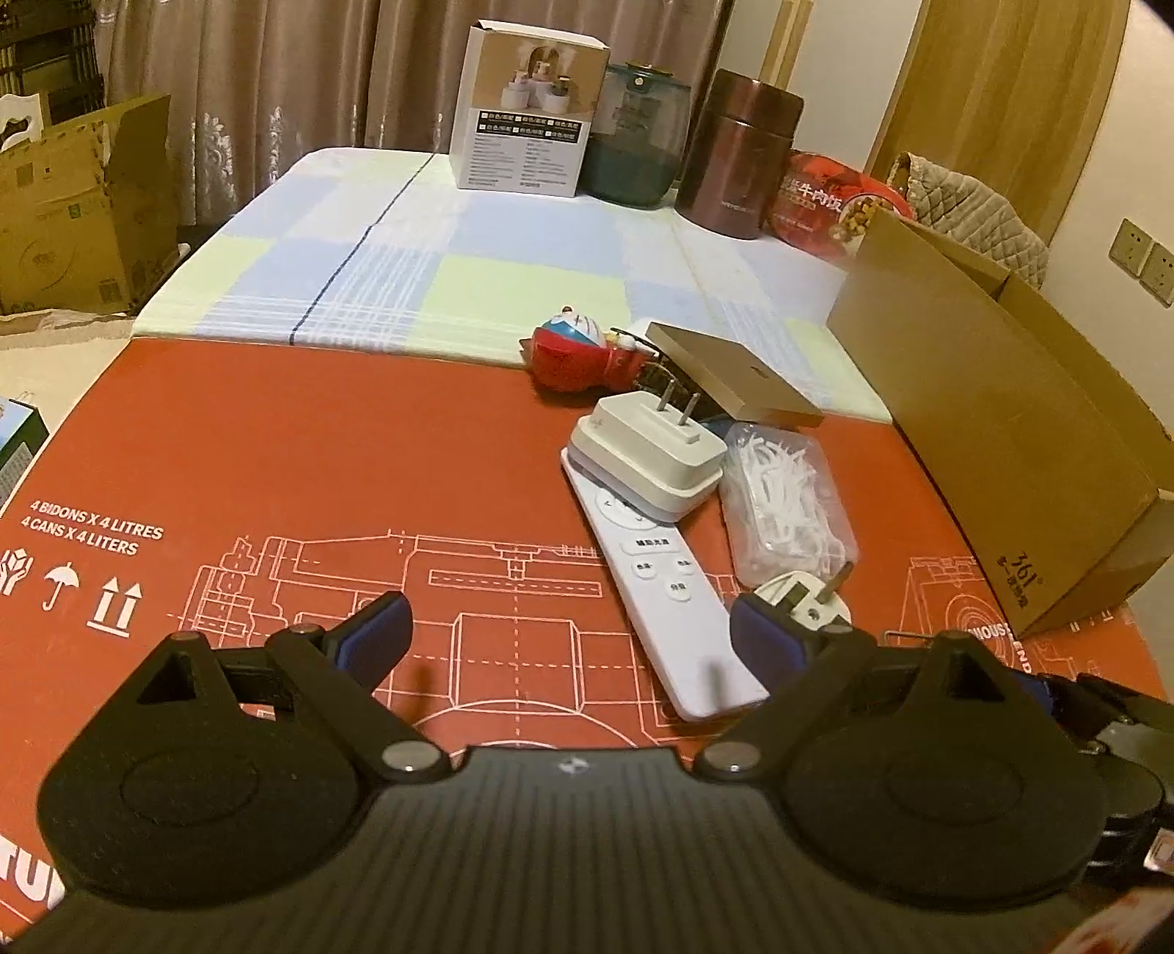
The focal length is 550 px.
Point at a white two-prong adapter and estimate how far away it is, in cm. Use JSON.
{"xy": [642, 459], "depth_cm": 23.4}
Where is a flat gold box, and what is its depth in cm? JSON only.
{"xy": [734, 367], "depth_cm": 30.7}
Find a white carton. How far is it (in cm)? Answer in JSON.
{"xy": [528, 110], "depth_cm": 47.2}
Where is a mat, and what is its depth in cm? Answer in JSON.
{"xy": [293, 440], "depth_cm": 24.5}
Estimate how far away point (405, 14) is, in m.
0.937
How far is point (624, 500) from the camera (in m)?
0.242
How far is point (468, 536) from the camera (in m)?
0.228
